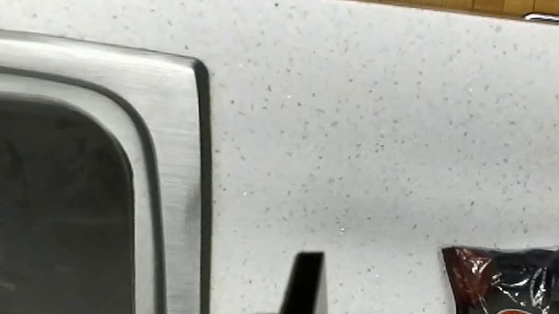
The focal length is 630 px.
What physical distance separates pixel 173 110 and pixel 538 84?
220 millimetres

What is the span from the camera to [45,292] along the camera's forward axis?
0.598m

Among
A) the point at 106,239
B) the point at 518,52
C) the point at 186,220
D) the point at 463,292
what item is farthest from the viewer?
the point at 106,239

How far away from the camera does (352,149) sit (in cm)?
39.2

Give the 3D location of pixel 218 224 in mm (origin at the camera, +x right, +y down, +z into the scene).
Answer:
(-39, 44, 417)

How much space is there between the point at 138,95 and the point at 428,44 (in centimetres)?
17.4

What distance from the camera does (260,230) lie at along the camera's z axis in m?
0.415

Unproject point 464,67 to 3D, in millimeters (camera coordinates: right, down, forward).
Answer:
(110, -54, 369)

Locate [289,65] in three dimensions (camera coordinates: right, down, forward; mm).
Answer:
(7, -54, 382)

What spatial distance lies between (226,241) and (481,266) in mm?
166

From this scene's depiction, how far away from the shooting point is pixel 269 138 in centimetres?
39.6

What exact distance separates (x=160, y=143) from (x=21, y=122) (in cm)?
19.8

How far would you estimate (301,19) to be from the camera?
14.69 inches

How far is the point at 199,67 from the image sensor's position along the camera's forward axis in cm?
38.6

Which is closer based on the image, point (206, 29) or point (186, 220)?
point (206, 29)

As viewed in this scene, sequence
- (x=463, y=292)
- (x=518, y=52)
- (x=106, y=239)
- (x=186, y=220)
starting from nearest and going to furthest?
(x=518, y=52) < (x=463, y=292) < (x=186, y=220) < (x=106, y=239)

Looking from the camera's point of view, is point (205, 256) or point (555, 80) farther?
point (205, 256)

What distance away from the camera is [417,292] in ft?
1.362

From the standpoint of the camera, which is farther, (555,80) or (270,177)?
(270,177)

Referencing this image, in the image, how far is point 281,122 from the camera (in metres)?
0.392

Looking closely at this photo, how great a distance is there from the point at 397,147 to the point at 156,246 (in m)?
0.170

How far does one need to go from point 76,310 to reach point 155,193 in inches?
9.47

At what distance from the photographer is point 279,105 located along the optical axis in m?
0.389
